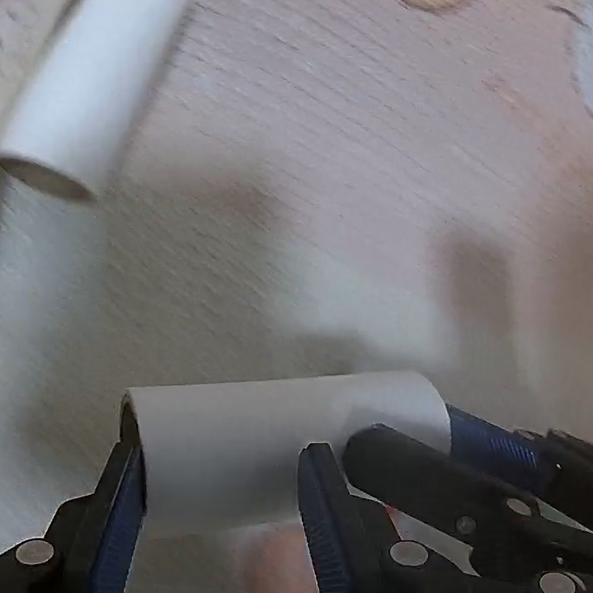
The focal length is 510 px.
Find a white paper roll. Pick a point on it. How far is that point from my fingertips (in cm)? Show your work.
Where the fingertips would meet: pixel (231, 460), depth ≈ 13.1 cm
White paper roll: pixel (223, 447), depth ≈ 12.5 cm
Forward = object depth - fingertip depth = 12.5 - 13.1 = -0.6 cm
Right of the fingertips ≈ -0.2 cm
Down from the fingertips ≈ -0.5 cm
Distance = sqrt(forward^2 + right^2 + down^2) = sqrt((-0.6)^2 + (-0.2)^2 + (-0.5)^2) = 0.8 cm
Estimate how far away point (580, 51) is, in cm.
21.9
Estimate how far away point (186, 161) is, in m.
0.210
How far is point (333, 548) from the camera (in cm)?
8.5
